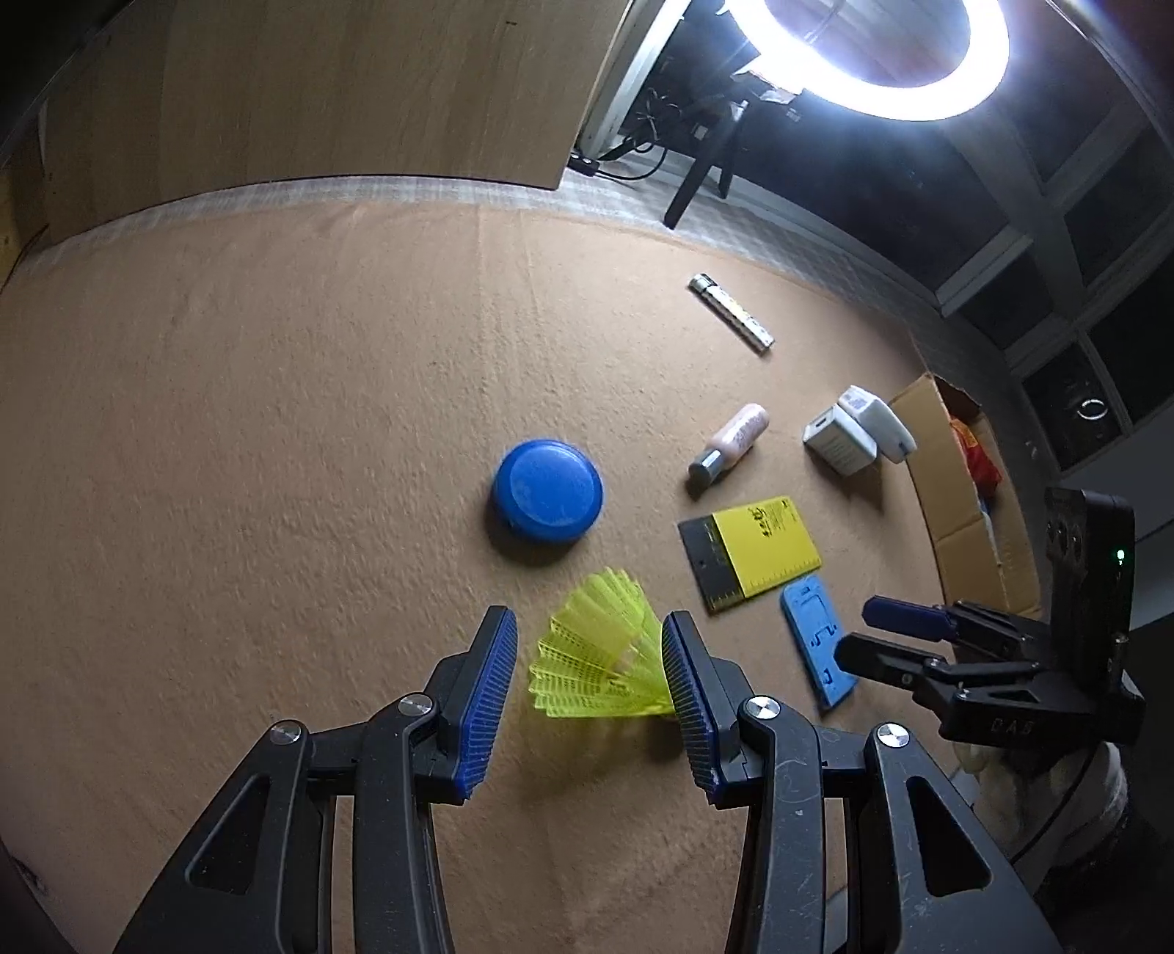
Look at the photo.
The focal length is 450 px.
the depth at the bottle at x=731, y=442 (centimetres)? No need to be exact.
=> Maybe 25 cm.
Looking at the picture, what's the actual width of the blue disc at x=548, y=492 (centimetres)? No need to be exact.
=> I'd say 5 cm.
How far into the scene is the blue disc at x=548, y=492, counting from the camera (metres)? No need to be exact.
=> Somewhere near 0.20 m.
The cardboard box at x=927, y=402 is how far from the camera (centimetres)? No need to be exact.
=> About 33 cm.
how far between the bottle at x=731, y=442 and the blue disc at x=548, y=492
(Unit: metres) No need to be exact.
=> The distance is about 0.11 m.
